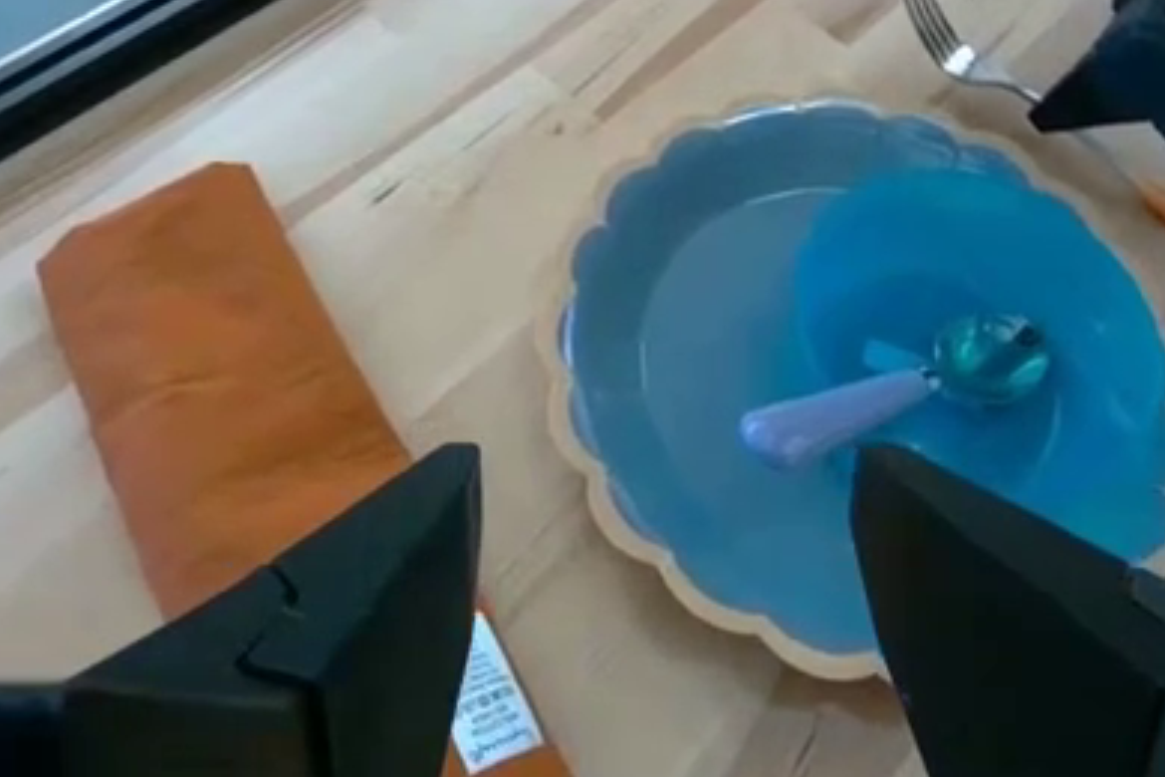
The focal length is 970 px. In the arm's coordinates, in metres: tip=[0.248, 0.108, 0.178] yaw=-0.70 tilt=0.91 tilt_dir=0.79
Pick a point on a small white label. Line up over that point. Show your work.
Small white label: at (488, 733)
Where the gripper would land: (575, 755)
Gap right in the image ≈ -0.024 m
Gap up in the image ≈ 0.001 m
Image right, in the arm's axes = (cos(yaw), sin(yaw)) = (cos(-0.70), sin(-0.70)) = (0.765, -0.644)
Image up, in the arm's axes = (-sin(yaw), cos(yaw)) = (0.644, 0.765)
Move = gap right × image right + gap up × image up = -0.024 × (0.765, -0.644) + 0.001 × (0.644, 0.765) = (-0.018, 0.016) m
Goal = tip + move = (0.248, 0.108) + (-0.018, 0.016) = (0.230, 0.124) m
Distance to move = √((-0.018)² + 0.016²) = 0.024 m
Lined up before moving (within 0.02 m)? 0.024 ≥ 0.02, so no
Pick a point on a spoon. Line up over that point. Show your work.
Spoon: at (891, 389)
Where the gripper would land: (575, 755)
Gap right in the image ≈ 0.104 m
Gap up in the image ≈ 0.111 m
Image right, in the arm's axes = (cos(yaw), sin(yaw)) = (cos(-0.70), sin(-0.70)) = (0.765, -0.644)
Image up, in the arm's axes = (-sin(yaw), cos(yaw)) = (0.644, 0.765)
Move = gap right × image right + gap up × image up = 0.104 × (0.765, -0.644) + 0.111 × (0.644, 0.765) = (0.151, 0.018) m
Goal = tip + move = (0.248, 0.108) + (0.151, 0.018) = (0.399, 0.126) m
Distance to move = √(0.151² + 0.018²) = 0.152 m
Lined up before moving (within 0.02 m)? 0.152 ≥ 0.02, so no
